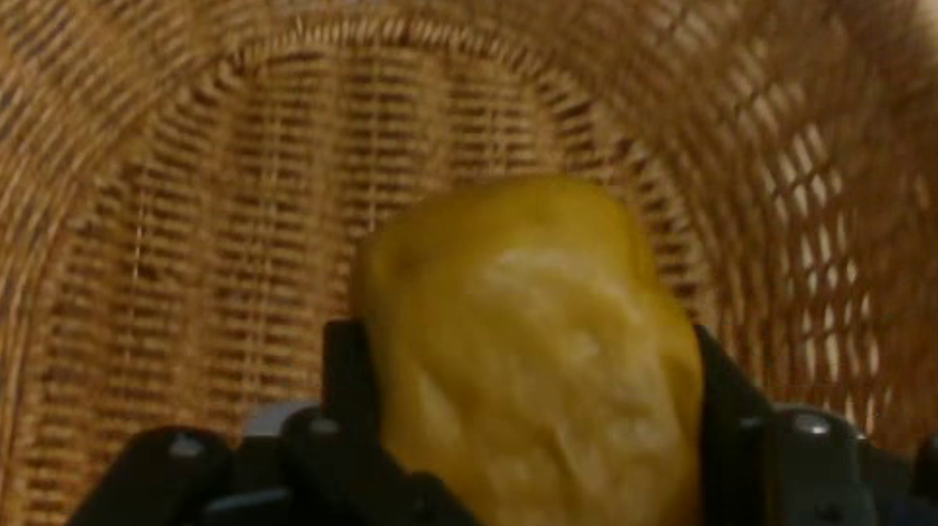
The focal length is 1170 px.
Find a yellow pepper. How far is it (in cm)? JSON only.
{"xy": [542, 366], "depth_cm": 14.7}
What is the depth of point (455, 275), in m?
0.155
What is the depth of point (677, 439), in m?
0.147
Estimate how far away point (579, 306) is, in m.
0.151
